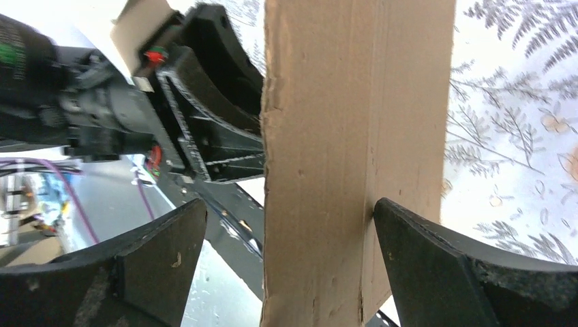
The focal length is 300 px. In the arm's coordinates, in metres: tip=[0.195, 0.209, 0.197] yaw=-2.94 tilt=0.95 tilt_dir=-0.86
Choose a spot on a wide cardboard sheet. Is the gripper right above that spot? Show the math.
Wide cardboard sheet: at (358, 52)
Where the gripper would land: (396, 170)
Error right in the image ≈ 0.035 m, ignoring height (the point only appears left of the landing spot because of the viewpoint)
Error up in the image ≈ 0.067 m
Image right, in the arm's axes = (cos(yaw), sin(yaw)) = (cos(-2.94), sin(-2.94)) = (-0.980, -0.200)
Image up, in the arm's axes = (-sin(yaw), cos(yaw)) = (0.200, -0.980)
Move = error right · image right + error up · image up = 0.035 · (-0.980, -0.200) + 0.067 · (0.200, -0.980) = (-0.021, -0.073) m
Goal = tip + move = (0.195, 0.209) + (-0.021, -0.073) = (0.174, 0.136) m
Distance to move = √((-0.021)² + (-0.073)²) = 0.076 m
Lined up (within 0.02 m)? 0.076 ≥ 0.02, so no
